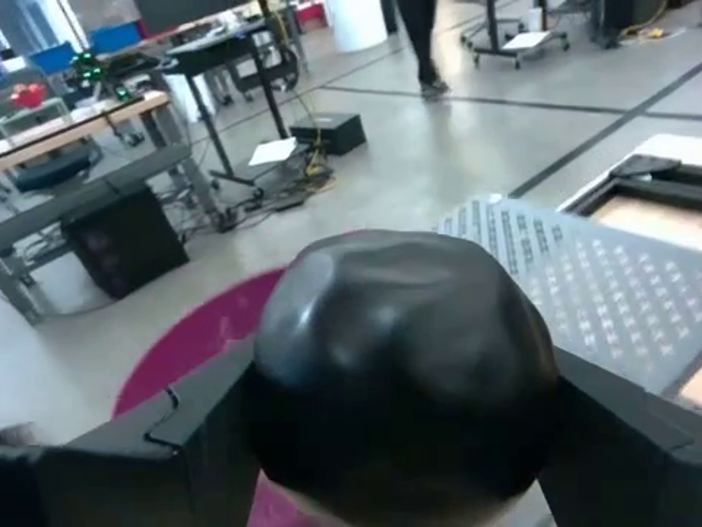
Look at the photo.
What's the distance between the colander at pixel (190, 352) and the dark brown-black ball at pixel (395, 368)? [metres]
I get 0.2 metres.
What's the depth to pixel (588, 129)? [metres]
Approximately 2.7 metres.
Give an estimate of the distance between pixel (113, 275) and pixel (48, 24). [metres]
approx 2.7 metres
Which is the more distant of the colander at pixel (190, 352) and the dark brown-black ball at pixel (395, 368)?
I'd go with the colander.
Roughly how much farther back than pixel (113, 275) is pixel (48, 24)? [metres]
By about 1.3 metres.
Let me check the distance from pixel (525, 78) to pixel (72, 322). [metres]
Roughly 3.6 metres.
